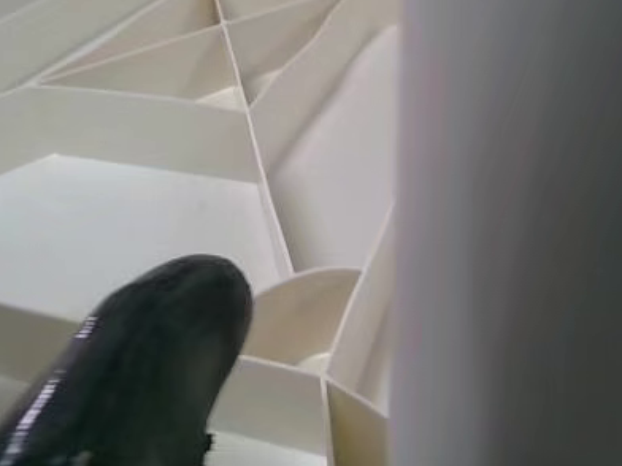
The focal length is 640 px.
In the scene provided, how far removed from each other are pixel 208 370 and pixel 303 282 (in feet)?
0.210

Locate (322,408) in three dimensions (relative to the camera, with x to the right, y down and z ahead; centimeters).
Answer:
(0.3, 3.5, 13.0)

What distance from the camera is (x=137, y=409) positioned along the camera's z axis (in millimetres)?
68

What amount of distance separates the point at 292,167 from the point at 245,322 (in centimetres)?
14.2

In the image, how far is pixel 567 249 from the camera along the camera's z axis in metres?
0.061

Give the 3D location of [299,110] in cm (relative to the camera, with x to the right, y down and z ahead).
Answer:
(-0.5, -5.0, 25.8)

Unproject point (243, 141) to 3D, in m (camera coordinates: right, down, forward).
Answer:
(-0.023, -0.032, 0.223)

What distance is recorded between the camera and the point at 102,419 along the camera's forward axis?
65mm

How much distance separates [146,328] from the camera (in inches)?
2.91

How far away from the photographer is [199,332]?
82mm

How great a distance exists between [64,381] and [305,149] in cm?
18.4

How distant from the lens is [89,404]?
0.213 feet

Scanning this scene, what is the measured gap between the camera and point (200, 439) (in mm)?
81

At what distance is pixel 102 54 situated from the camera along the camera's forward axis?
0.959 feet

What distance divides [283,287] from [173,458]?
73 millimetres

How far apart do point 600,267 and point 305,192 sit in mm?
165

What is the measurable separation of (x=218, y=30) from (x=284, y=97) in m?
0.076

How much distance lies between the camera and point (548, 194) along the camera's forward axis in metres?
0.063
